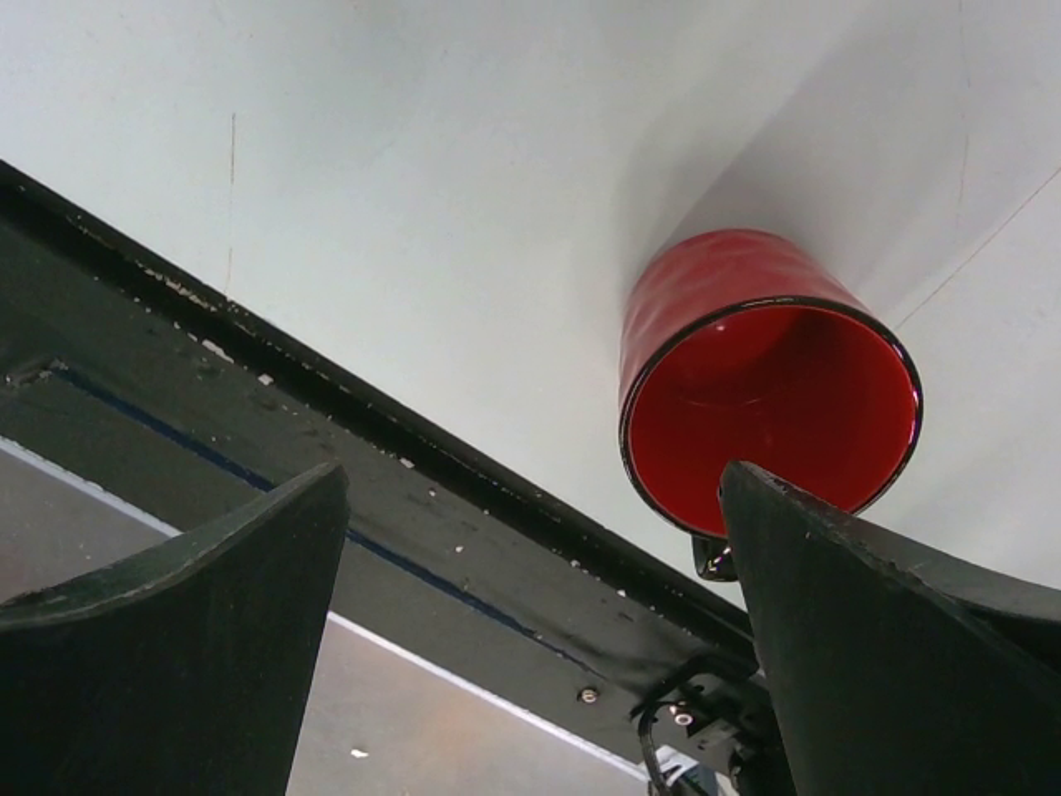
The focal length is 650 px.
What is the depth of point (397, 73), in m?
0.230
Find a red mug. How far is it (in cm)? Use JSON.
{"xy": [756, 364], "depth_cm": 26.8}
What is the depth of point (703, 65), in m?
0.221
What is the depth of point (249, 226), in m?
0.264
